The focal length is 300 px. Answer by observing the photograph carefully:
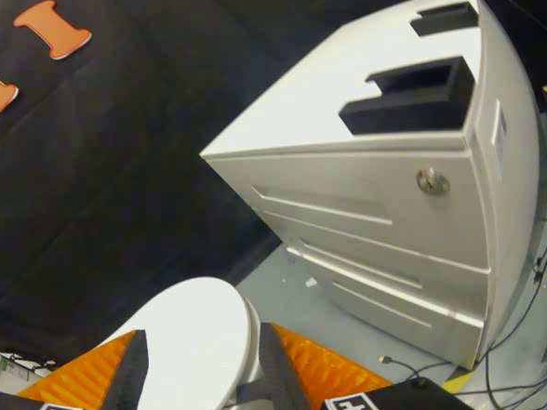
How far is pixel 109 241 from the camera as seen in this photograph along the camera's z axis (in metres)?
0.938

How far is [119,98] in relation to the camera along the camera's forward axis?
2.718 ft

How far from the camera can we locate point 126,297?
3.403ft

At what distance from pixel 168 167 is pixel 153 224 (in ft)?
0.783

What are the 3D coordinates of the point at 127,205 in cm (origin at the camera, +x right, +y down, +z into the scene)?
(-48.5, -0.2, 94.1)

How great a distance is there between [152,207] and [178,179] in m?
0.145

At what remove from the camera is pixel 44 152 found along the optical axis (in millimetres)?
739

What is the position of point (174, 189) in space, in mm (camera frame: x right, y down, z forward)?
(-341, -65, 1018)

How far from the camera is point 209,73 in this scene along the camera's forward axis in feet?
3.179

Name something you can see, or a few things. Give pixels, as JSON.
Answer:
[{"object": "white toilet lid", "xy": [192, 365]}, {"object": "white cabinet", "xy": [387, 235]}, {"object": "pale grey floor", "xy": [302, 301]}, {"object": "round metal lock", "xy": [433, 182]}]

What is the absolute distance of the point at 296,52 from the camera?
1072 millimetres

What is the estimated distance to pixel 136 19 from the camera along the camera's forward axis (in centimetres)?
77.2

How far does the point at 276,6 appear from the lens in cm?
93.1

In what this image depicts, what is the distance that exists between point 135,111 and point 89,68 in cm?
23.2

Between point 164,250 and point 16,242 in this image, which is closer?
point 16,242

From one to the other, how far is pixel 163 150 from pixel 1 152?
555 mm

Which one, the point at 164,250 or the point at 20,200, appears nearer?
the point at 20,200
